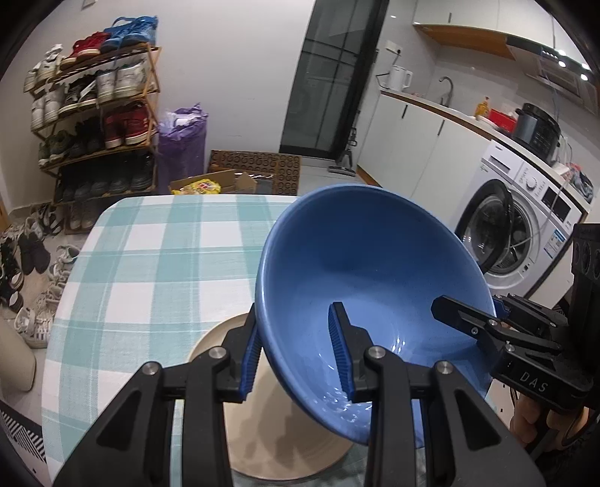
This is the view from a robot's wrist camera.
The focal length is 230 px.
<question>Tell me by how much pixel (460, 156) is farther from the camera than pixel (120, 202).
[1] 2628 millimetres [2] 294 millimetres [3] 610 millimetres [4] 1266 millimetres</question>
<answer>[3] 610 millimetres</answer>
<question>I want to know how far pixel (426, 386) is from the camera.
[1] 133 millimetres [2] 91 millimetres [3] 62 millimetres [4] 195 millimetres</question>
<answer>[3] 62 millimetres</answer>
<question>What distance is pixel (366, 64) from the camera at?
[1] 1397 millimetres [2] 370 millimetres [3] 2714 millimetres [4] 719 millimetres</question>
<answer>[1] 1397 millimetres</answer>
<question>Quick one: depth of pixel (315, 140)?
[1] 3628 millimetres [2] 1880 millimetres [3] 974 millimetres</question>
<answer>[2] 1880 millimetres</answer>
